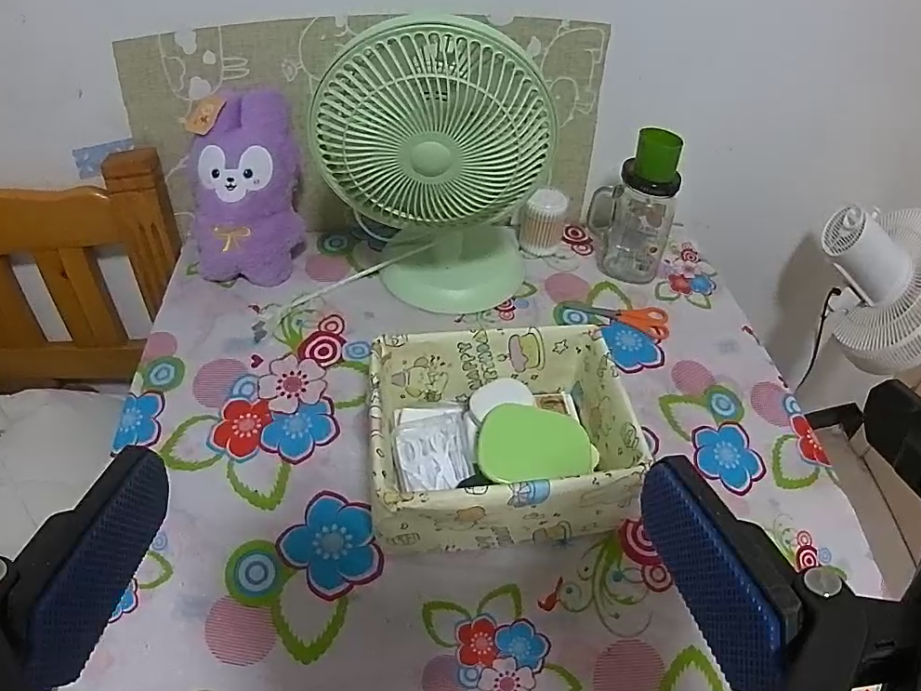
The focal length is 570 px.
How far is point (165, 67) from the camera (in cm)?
60.4
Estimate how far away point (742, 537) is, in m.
0.075
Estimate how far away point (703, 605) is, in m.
0.077
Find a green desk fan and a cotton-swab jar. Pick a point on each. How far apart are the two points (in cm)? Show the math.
Green desk fan: pixel (434, 159), depth ≈ 46.6 cm
Cotton-swab jar: pixel (544, 219), depth ≈ 68.1 cm
Gap in the image plane ≈ 14.9 cm
Depth gap = 68.1 - 46.6 = 21.5 cm
Distance = √(gap in the image plane² + depth gap²) = √(14.9² + 21.5²) = 26.2 cm
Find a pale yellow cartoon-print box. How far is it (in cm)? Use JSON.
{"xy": [623, 410], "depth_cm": 40.8}
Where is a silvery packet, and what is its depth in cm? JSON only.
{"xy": [429, 449], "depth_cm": 43.9}
